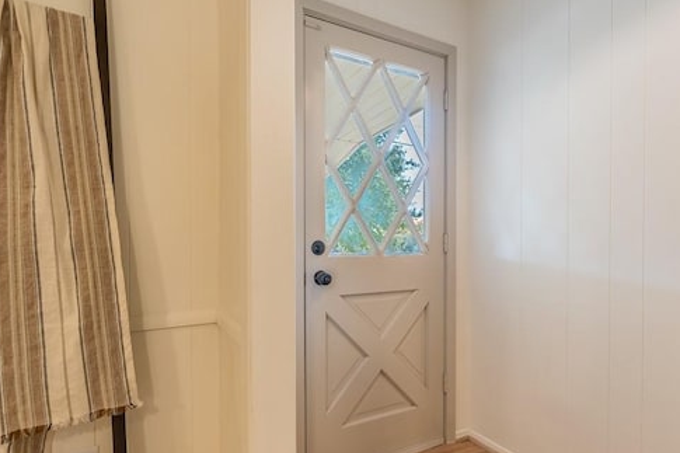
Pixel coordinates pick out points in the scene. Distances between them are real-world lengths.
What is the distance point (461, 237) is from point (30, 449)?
208 centimetres

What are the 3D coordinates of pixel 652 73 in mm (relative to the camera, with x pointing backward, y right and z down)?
(-1617, 1147, -560)

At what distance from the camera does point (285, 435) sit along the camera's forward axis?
46.7 inches

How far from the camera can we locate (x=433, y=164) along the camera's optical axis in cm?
226

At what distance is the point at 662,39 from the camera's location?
159 cm

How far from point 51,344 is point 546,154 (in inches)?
81.4

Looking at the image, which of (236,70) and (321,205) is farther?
(321,205)

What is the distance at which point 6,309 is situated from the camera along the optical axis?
1054mm

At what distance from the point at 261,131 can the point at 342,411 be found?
4.66 ft

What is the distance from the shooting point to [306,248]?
73.3 inches

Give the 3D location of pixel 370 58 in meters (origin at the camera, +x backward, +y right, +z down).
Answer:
(-2.07, 0.14, -0.82)

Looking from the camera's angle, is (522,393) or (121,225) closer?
(121,225)

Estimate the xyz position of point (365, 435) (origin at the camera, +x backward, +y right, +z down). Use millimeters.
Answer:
(-2026, 121, 1038)

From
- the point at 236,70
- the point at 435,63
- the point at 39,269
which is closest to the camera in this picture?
the point at 39,269

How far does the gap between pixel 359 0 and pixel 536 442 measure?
2.25 meters

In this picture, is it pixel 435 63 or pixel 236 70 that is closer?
pixel 236 70

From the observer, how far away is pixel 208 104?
4.95ft

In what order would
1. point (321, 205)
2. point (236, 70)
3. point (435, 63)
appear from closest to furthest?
point (236, 70) < point (321, 205) < point (435, 63)

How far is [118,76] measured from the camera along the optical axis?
1.36 m

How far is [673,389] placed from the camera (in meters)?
1.54

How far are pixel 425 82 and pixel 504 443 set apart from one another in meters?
1.93

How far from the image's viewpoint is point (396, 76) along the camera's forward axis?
2.17 m

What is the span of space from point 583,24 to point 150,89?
1.78m
